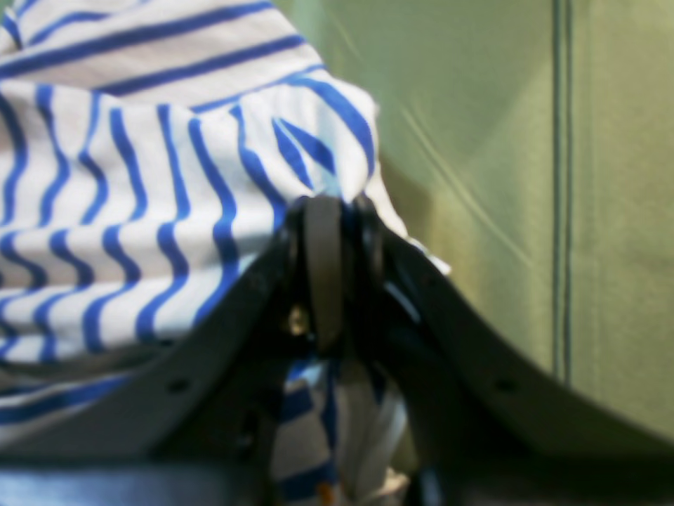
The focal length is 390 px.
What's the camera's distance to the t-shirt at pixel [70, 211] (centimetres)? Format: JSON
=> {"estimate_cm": 14.8}
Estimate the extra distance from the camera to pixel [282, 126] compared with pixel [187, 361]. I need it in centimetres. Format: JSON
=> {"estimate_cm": 7.8}
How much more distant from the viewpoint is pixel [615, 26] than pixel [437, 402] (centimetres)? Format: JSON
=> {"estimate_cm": 12.0}
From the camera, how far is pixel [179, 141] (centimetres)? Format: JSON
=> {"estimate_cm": 14.9}
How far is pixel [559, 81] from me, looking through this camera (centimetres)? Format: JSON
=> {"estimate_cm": 18.0}
